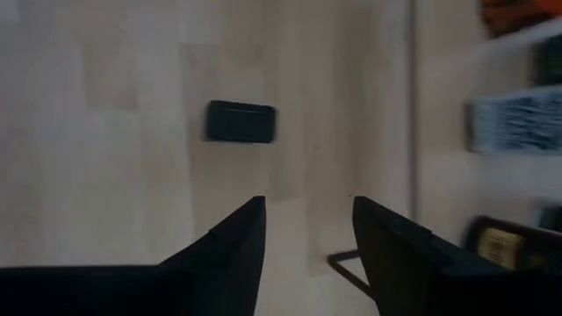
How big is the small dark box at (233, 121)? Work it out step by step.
Real size ≈ 5.6 cm
Endpoints: (205, 120), (275, 123)
Apparent size = sqrt((275 - 205)^2 + (123 - 120)^2) = 70 px
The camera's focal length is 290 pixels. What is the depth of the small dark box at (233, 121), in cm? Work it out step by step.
Depth = focal length * real size / apparent size = 290 * 5.6 / 70 = 23.2 cm
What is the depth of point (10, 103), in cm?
24.1
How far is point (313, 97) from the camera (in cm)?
33.9
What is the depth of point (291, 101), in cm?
32.9
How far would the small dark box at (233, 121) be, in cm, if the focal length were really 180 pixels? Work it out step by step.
Depth = focal length * real size / apparent size = 180 * 5.6 / 70 = 14.4 cm
